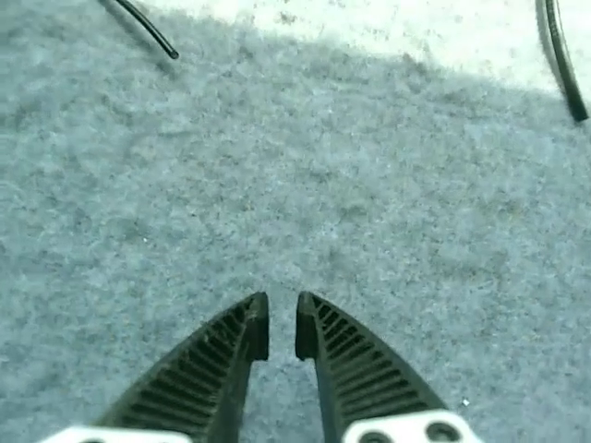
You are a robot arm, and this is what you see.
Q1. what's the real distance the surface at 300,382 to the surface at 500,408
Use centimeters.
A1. 7 centimeters.

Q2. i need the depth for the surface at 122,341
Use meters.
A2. 0.14 meters.

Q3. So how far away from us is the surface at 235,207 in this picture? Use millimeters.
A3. 157 millimeters.

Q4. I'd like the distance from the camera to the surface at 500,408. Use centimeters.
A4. 15 centimeters.

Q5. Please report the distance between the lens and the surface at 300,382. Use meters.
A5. 0.14 meters.

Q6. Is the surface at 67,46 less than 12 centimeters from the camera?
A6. No.

